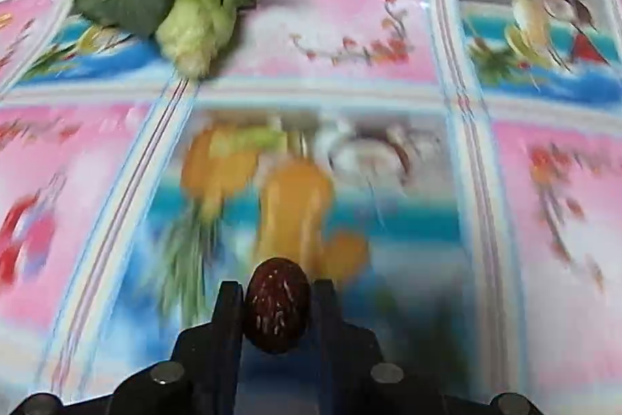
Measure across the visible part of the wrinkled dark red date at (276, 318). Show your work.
True size ≈ 2.7 cm
Opposite edges: (276, 257), (276, 354)
Apparent size = 354 − 257 = 97 px
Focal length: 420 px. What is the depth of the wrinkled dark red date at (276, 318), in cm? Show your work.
Depth = focal length × true size / apparent size = 420 × 2.7 / 97 = 11.7 cm
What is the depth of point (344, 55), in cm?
21.1
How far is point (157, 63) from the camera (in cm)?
22.3
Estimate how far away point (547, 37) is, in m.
0.207
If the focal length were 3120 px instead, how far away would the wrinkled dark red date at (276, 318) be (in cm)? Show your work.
Depth = focal length × true size / apparent size = 3120 × 2.7 / 97 = 86.8 cm
